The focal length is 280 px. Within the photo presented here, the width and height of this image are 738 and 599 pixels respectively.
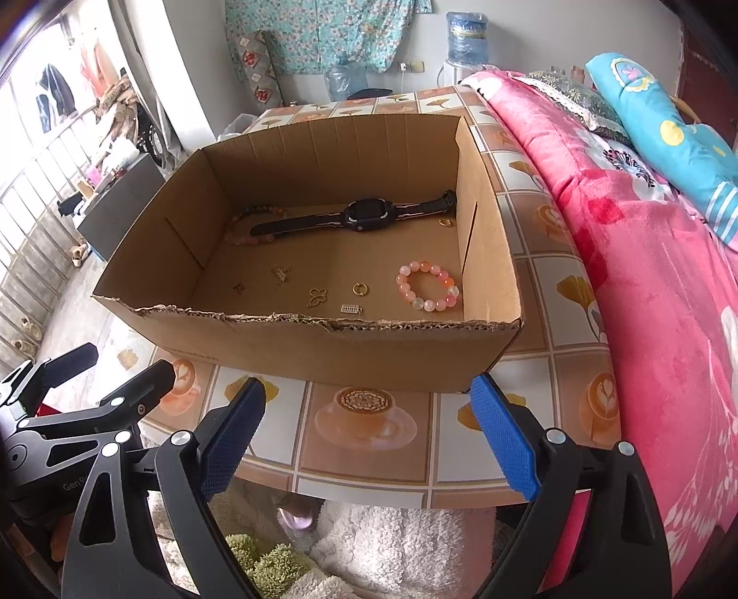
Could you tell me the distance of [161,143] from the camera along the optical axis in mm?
1321

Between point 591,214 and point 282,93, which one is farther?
point 282,93

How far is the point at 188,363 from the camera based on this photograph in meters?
0.243

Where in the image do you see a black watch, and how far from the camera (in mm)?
(366, 214), 293 mm

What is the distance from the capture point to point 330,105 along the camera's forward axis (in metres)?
0.587

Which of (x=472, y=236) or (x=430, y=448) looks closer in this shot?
(x=430, y=448)

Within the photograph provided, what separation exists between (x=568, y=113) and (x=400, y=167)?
0.480 m

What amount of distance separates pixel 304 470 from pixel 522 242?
0.290m

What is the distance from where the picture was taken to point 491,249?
148mm

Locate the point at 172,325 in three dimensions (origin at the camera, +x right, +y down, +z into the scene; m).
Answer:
(-0.128, 0.014, 0.156)

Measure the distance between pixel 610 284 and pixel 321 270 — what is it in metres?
0.301

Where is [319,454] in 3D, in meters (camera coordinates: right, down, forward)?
(-0.035, 0.112, 0.189)

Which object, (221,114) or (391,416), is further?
(221,114)

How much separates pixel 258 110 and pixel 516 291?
217.7cm

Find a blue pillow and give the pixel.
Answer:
[654, 134]

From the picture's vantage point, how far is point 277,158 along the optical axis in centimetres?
28.3

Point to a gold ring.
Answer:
(361, 288)

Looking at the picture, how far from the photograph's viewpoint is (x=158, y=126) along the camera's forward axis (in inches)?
47.48

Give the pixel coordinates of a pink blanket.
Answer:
(646, 276)

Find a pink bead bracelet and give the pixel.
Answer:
[426, 286]

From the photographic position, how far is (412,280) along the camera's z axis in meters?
0.256

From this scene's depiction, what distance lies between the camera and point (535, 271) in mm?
236

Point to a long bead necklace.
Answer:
(247, 238)
